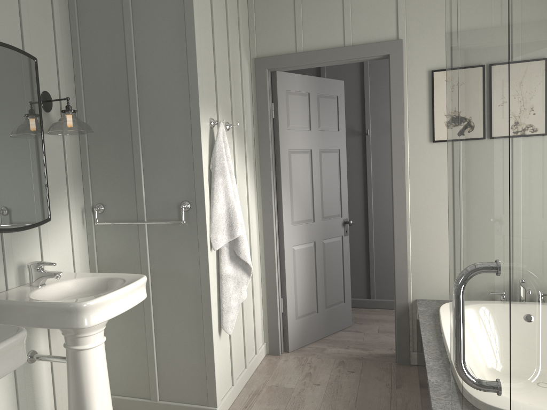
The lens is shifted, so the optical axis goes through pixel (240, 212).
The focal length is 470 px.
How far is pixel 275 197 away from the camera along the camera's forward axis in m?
3.48

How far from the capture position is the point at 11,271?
2209mm

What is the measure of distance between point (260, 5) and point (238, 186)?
135 centimetres

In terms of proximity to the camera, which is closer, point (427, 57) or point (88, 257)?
point (88, 257)

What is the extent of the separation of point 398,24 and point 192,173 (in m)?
1.73

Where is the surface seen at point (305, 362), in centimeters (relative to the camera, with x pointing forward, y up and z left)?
(340, -108, -47)

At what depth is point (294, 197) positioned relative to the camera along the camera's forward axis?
141 inches

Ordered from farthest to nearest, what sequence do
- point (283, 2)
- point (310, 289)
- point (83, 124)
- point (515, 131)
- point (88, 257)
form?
point (310, 289) → point (283, 2) → point (88, 257) → point (83, 124) → point (515, 131)

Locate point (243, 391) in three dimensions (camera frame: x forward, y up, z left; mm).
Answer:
(3003, -1137, -20)

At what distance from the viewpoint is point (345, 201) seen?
4005 mm

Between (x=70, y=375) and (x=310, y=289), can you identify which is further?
(x=310, y=289)

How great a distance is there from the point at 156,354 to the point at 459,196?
1994mm

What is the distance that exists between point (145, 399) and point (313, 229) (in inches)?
69.9

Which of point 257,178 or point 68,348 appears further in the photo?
point 257,178

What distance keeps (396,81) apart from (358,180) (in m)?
1.53

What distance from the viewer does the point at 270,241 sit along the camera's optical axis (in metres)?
3.48

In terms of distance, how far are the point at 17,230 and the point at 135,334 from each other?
921 millimetres

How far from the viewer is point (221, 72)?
284cm

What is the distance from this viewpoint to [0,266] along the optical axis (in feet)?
7.10

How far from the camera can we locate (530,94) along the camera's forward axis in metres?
0.58

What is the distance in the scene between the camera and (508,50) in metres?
0.68

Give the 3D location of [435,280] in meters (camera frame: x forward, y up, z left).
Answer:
(3.17, -0.46, -1.31)

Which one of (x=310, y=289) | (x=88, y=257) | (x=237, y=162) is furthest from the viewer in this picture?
(x=310, y=289)
